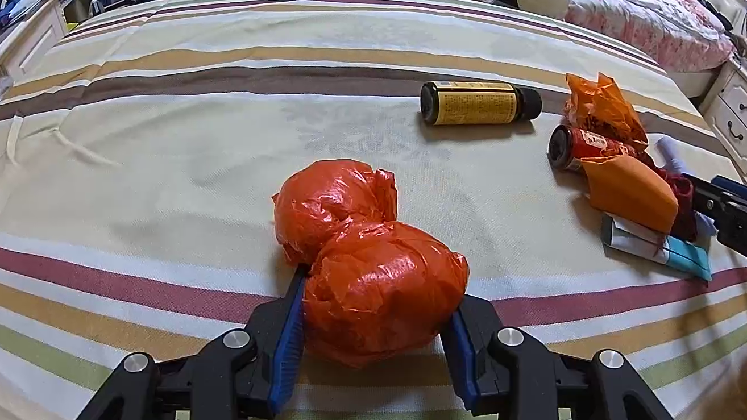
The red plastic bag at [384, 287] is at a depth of 0.085 metres.
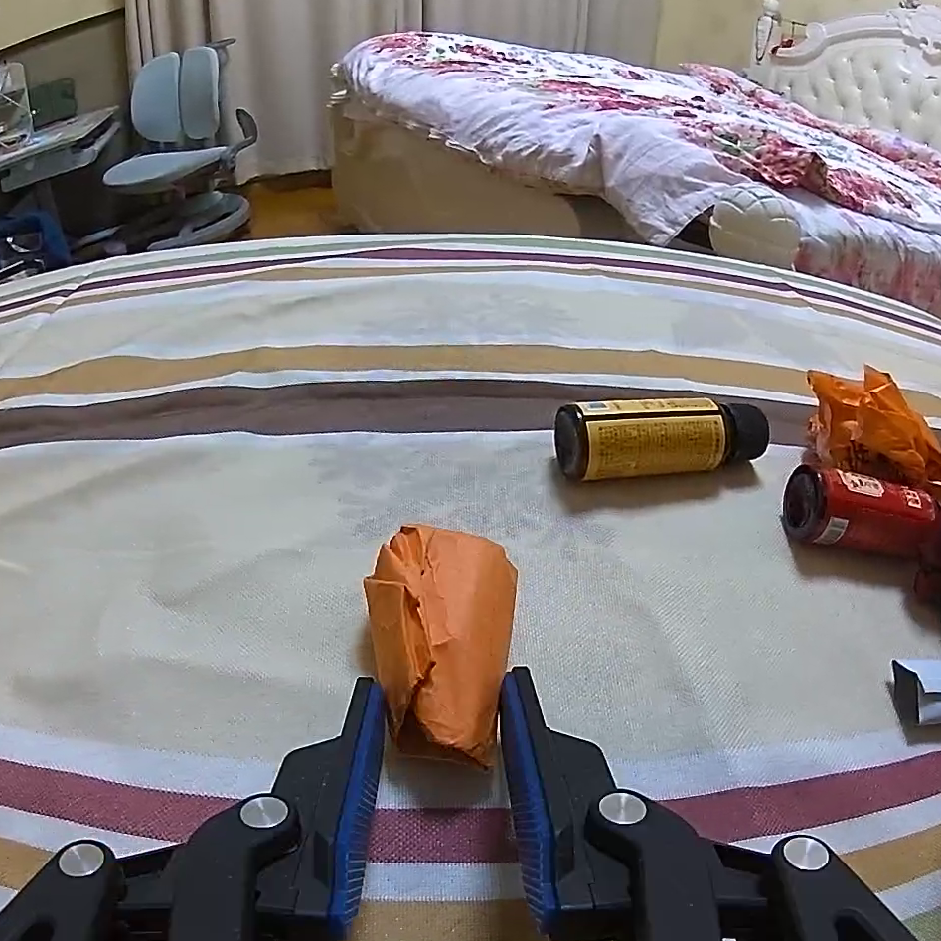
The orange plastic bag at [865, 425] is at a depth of 0.158 metres.
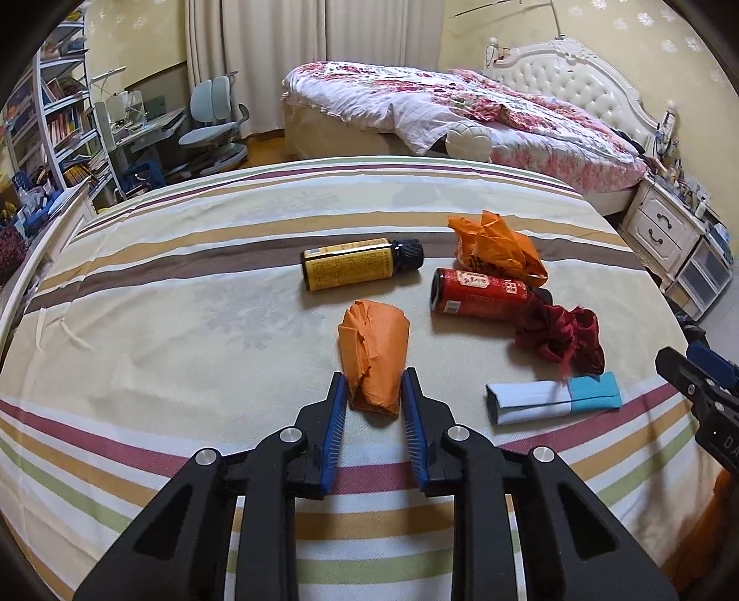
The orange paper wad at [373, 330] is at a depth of 0.126 metres.
